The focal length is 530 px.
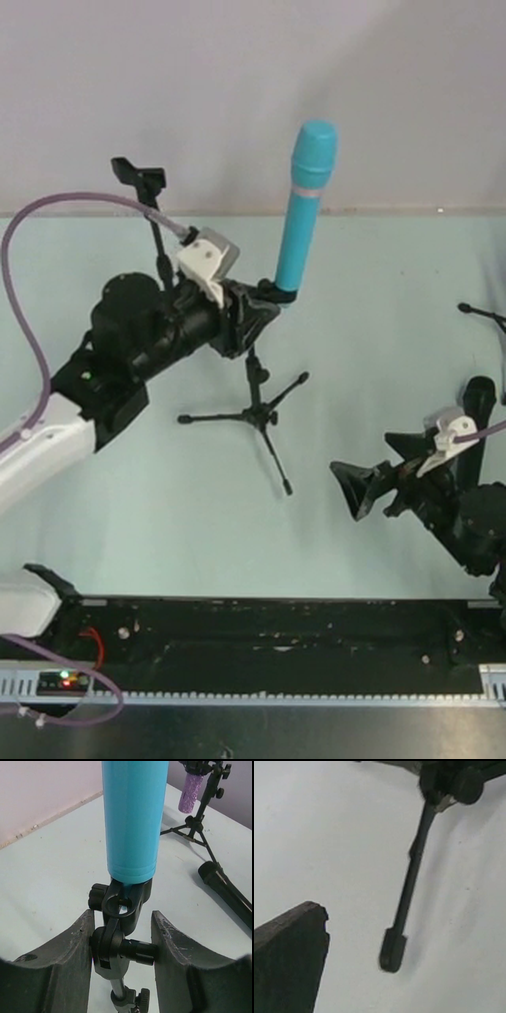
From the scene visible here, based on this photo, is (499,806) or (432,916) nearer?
(432,916)

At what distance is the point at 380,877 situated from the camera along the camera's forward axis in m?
0.369

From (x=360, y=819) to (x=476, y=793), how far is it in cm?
11.9

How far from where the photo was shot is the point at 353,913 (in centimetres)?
36.2

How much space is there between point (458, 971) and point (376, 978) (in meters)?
0.052

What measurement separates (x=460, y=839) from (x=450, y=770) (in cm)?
6.6

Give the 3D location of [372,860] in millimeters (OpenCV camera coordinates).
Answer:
(-4, -19, 380)

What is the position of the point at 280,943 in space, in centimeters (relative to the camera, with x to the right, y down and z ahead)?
(-2.1, 1.2, 12.2)

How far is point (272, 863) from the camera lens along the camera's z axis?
0.420 metres

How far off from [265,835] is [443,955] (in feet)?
0.641

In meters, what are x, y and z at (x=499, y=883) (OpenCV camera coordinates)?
(0.076, -0.002, 0.327)

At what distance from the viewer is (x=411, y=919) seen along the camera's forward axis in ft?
1.116

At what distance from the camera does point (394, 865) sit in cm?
37.0

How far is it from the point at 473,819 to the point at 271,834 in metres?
0.169

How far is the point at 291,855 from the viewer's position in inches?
16.37

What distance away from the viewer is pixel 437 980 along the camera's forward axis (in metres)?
0.310

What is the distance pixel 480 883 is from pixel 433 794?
0.216 ft

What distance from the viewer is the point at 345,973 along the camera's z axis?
1.114 ft

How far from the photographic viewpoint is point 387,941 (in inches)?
12.60
